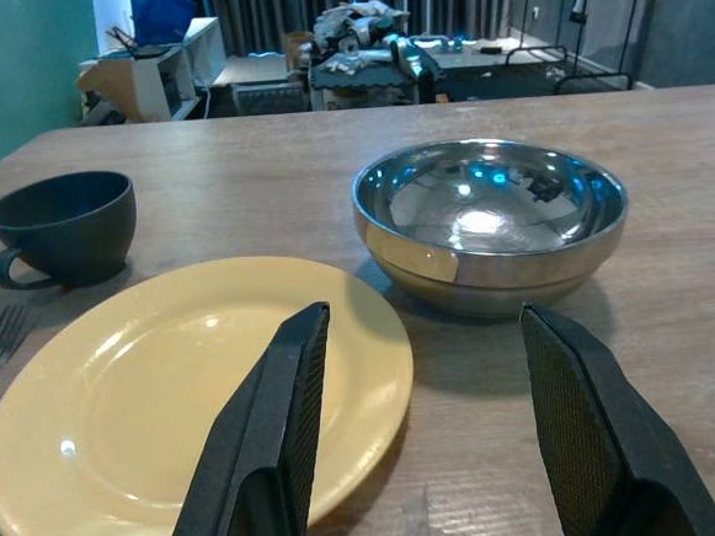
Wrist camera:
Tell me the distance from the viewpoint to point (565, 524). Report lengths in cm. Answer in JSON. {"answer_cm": 8.1}
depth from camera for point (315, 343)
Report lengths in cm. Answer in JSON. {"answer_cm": 9.0}
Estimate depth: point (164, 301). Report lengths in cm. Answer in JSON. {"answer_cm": 30.7}
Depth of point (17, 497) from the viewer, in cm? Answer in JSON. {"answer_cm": 20.4}
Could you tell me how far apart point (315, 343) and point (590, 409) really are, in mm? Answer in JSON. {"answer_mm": 46}
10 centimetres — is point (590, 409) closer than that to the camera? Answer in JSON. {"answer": true}
